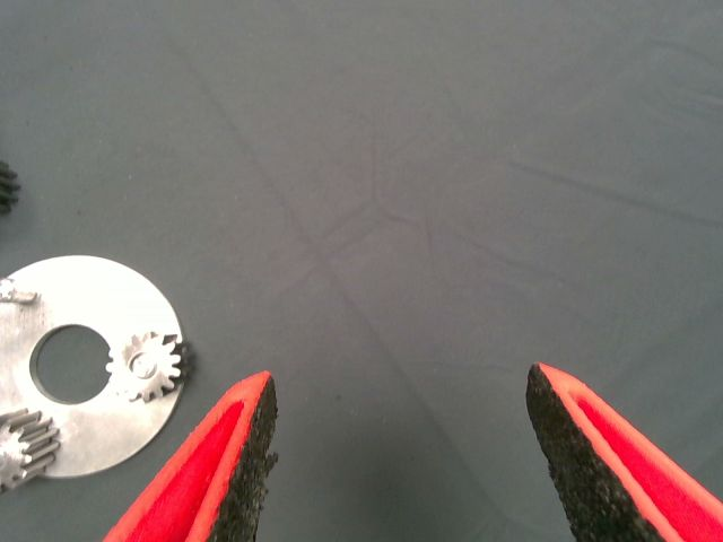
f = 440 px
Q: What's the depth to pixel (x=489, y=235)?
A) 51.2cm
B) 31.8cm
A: B) 31.8cm
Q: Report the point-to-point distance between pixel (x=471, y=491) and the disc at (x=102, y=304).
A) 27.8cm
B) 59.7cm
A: A) 27.8cm
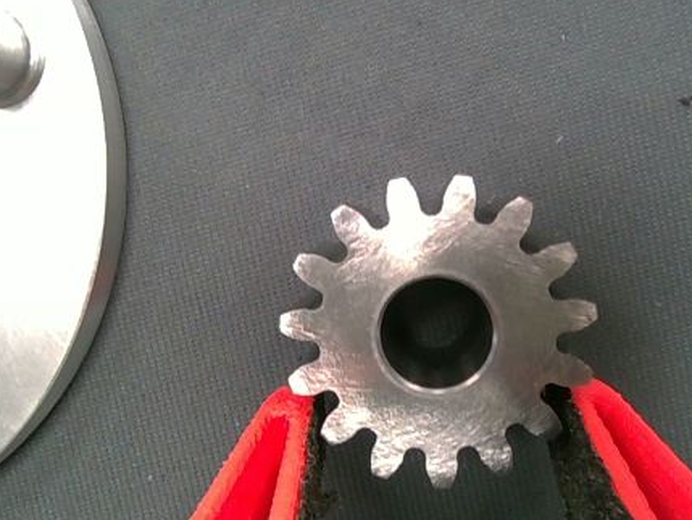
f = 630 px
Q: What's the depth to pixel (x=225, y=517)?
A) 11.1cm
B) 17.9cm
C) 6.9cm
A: C) 6.9cm
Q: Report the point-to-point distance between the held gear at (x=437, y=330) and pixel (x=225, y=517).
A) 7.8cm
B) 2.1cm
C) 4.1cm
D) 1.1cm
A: C) 4.1cm
